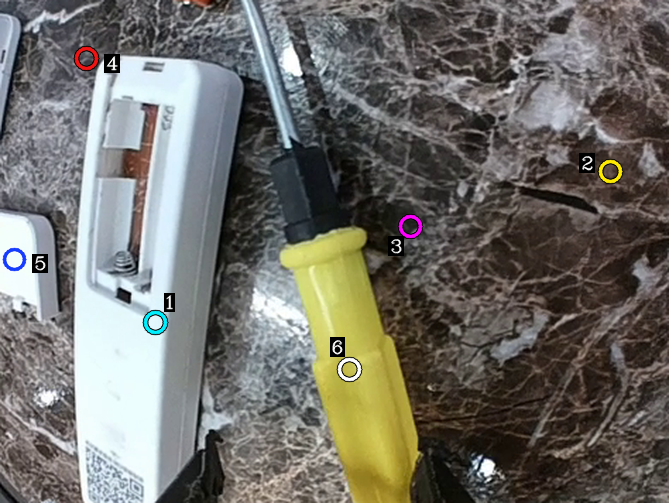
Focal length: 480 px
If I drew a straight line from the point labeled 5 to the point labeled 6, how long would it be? Roughly 14.0 cm in a straight line.
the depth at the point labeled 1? Around 10.9 cm.
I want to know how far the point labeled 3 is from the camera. Somewhere near 10.6 cm.
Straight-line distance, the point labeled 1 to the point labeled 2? About 10.7 cm.
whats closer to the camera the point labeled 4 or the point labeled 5 That's the point labeled 4.
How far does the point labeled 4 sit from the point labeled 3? I'd say 11.6 cm.
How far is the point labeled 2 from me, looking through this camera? 8.8 cm.
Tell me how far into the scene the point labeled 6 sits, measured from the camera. Estimated at 9.8 cm.
